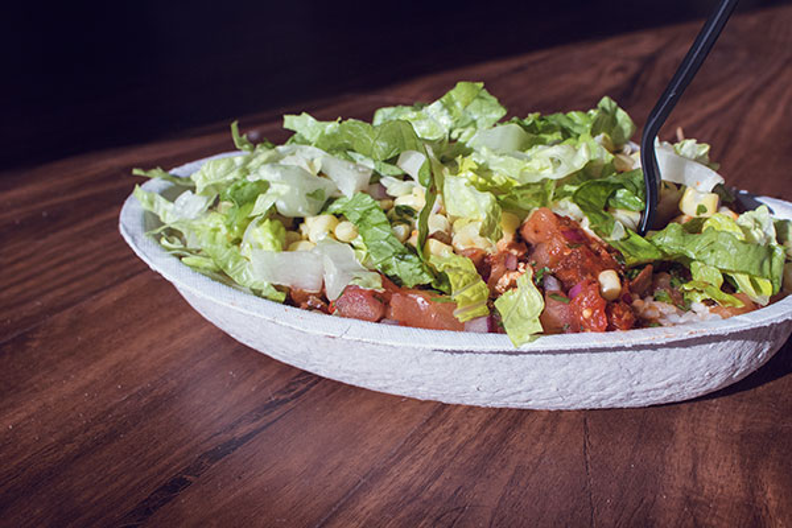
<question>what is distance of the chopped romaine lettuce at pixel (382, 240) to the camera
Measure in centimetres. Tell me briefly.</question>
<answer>Around 34.4 centimeters.</answer>
